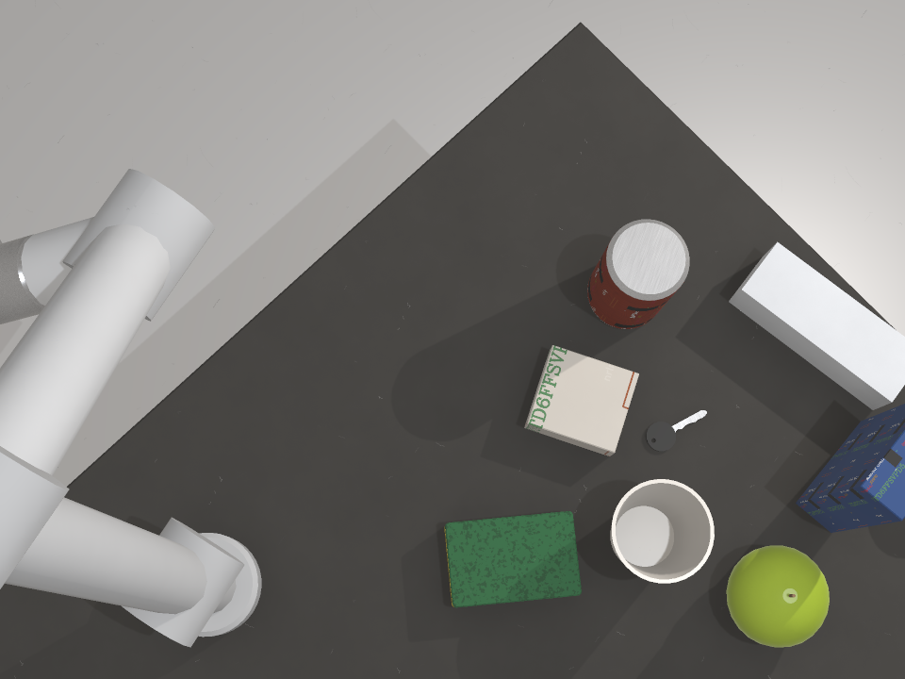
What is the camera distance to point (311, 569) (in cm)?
113.7

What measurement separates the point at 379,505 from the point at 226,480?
5.12 inches

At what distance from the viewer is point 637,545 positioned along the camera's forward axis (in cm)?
114.5

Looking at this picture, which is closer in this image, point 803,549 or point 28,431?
point 28,431

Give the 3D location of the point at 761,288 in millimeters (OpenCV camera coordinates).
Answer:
(259, -43, 1147)

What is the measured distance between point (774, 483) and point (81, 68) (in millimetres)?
1353

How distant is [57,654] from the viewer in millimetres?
1117

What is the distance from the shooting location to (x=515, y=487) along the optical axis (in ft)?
3.79

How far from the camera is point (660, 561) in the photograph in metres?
1.14

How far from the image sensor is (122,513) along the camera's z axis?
1140 millimetres

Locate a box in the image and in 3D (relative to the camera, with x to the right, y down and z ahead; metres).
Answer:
(863, 477), at (0.303, 0.102, 1.008)

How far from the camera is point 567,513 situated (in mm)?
1126

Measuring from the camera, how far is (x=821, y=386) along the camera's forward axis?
118.1cm

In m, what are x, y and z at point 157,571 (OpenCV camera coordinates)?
(-0.178, 0.141, 0.827)

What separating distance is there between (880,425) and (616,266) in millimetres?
249

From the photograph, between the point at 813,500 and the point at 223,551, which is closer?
the point at 223,551

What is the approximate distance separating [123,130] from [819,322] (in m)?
1.26

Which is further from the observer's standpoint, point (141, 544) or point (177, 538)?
point (177, 538)

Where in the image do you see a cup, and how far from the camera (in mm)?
(662, 531), 1148 mm
